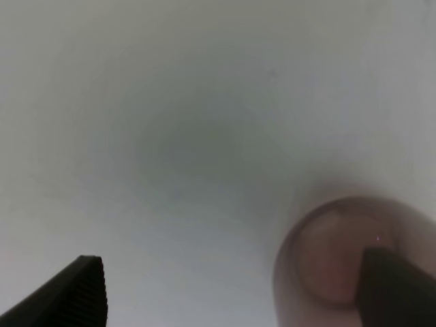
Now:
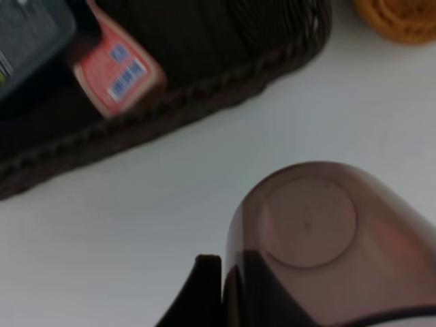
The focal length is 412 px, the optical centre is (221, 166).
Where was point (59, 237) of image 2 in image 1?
out of view
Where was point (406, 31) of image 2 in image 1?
out of view
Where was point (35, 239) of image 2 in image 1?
out of view
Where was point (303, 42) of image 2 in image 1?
out of view
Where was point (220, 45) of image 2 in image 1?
out of view
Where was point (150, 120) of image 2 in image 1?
out of view
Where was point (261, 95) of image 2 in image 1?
out of view
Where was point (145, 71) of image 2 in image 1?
out of view
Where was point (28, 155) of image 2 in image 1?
out of view
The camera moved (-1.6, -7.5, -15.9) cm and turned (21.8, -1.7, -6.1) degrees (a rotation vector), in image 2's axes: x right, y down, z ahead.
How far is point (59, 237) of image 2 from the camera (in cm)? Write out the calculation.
In image 1: out of view, so can't triangulate
Depth by eye ~ 31.7 cm
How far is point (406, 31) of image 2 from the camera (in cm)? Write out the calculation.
In image 1: out of view, so can't triangulate
Depth by eye ~ 29.1 cm
